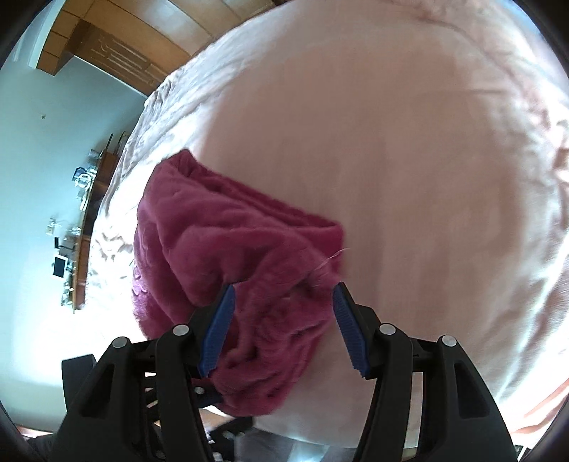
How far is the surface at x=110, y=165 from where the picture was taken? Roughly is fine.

Approximately 1.89 m.

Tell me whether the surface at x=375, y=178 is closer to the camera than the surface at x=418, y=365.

No

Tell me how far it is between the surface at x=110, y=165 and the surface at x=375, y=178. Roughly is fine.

Just about 2.79 m.

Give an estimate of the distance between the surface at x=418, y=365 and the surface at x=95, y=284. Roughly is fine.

Estimated: 1.02 m.

